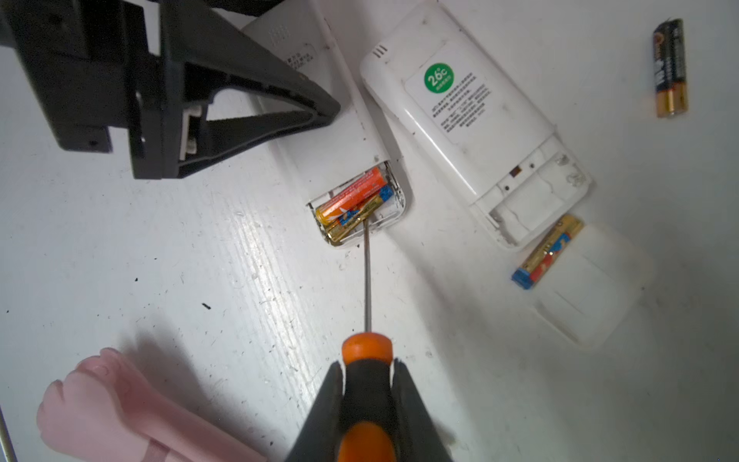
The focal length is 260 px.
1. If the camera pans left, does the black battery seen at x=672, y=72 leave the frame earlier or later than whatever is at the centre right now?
earlier
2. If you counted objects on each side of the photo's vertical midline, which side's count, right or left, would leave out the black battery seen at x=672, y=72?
left
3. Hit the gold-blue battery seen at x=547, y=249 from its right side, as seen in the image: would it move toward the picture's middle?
yes
